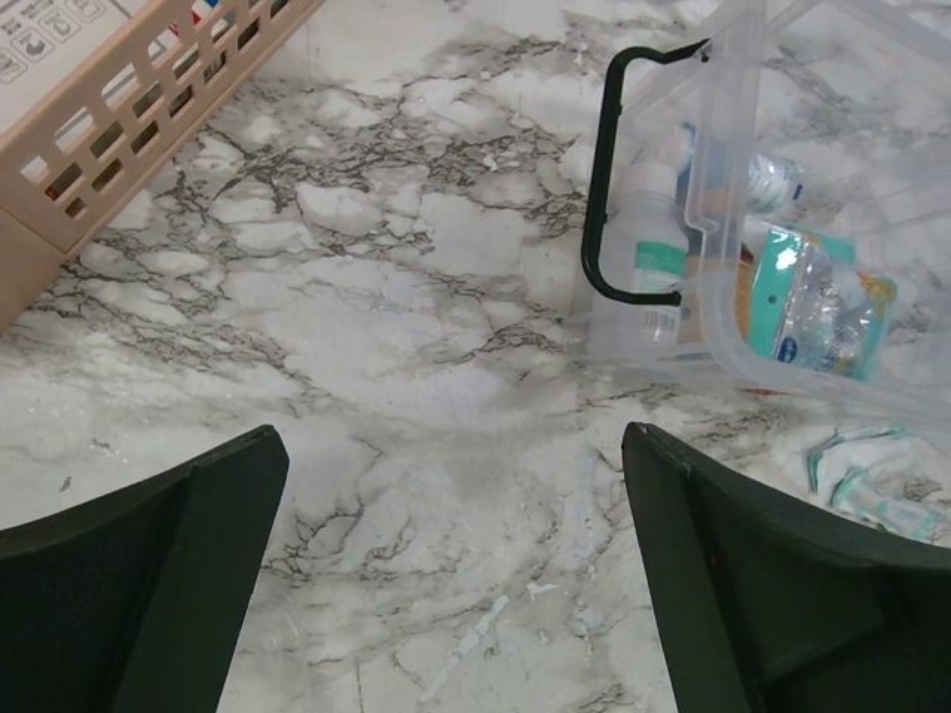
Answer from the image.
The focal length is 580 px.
(1) Pushing the teal packet seen at (820, 311) away from the white bottle seen at (645, 244): left or right, camera view?
Solution: right
(2) If a pointer moved straight across the picture from right to left, would it pass the teal packet seen at (820, 311) before the white bottle seen at (645, 244)?
Solution: yes
